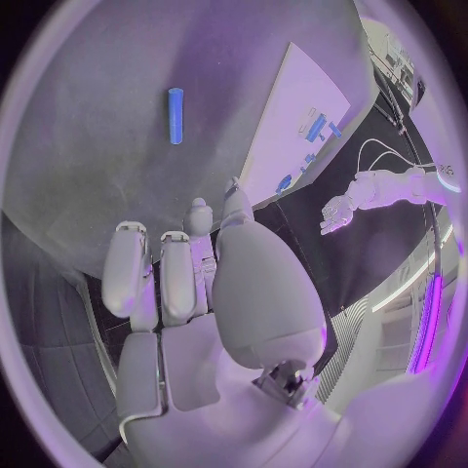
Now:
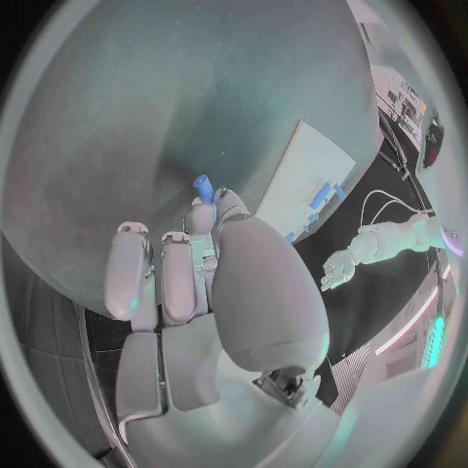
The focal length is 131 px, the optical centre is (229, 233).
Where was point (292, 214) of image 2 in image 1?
[289, 146]
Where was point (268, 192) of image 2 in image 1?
[264, 114]
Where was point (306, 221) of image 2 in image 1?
[303, 162]
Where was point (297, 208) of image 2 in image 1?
[294, 140]
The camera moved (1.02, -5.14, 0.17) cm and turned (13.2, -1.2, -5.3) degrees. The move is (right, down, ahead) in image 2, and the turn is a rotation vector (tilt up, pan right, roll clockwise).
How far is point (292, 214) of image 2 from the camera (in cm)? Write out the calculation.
Same point in image 1: (289, 146)
Lens distortion: too large to triangulate
Depth ≈ 30.9 cm
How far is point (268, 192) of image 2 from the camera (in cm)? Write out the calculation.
Same point in image 1: (264, 114)
Lens distortion: too large to triangulate
Depth ≈ 19.9 cm
